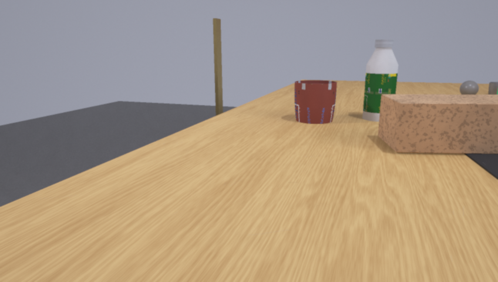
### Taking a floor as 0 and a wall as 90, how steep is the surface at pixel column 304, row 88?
approx. 90°

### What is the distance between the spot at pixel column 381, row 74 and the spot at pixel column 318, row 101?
approx. 12.0 cm

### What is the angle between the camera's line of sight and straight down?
approx. 75°

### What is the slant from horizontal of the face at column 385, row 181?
approx. 0°

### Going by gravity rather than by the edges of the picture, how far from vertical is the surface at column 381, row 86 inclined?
approx. 0°

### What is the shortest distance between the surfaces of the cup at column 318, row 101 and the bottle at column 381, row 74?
approx. 5.6 cm

